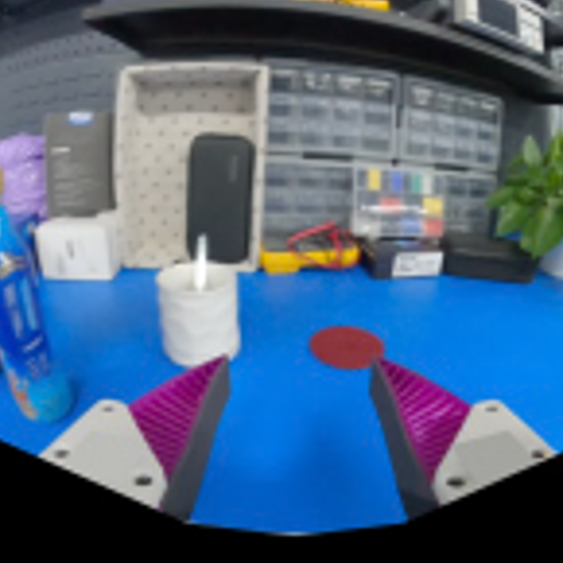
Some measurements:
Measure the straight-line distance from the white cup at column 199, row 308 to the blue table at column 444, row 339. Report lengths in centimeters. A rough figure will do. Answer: roughly 31 centimeters
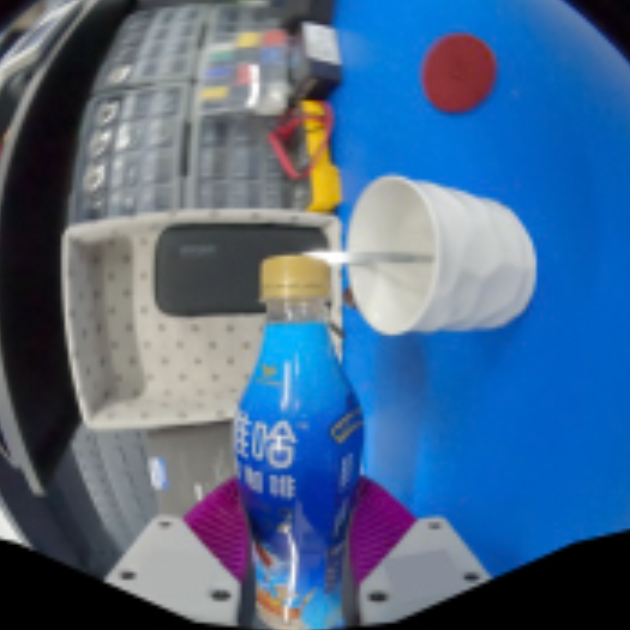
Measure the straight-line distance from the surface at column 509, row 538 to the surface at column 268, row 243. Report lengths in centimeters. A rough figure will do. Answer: roughly 39 centimeters
